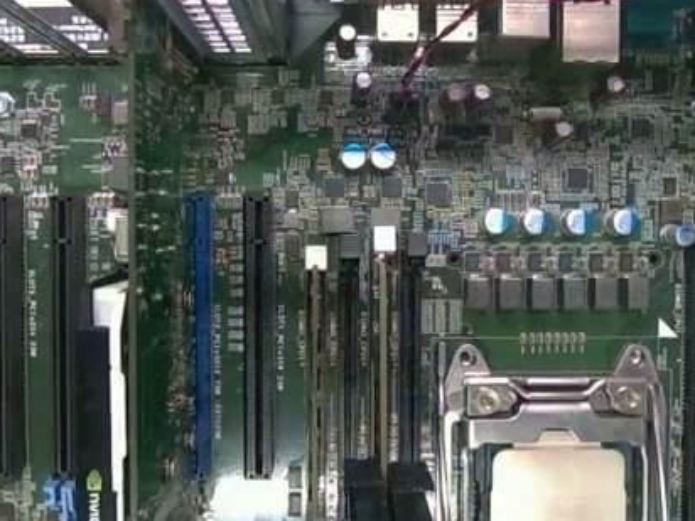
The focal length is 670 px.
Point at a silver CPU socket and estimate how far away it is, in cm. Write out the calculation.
Location: (557, 481)
Edges: (437, 456), (666, 458)
Apparent size = sqrt((666 - 437)^2 + (458 - 456)^2) = 229 px
Real size ≈ 7.5 cm
Distance = focal length * real size / apparent size = 670 * 7.5 / 229 = 21.9 cm
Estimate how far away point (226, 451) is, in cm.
21.8
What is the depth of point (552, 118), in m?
0.216
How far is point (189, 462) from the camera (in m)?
0.197
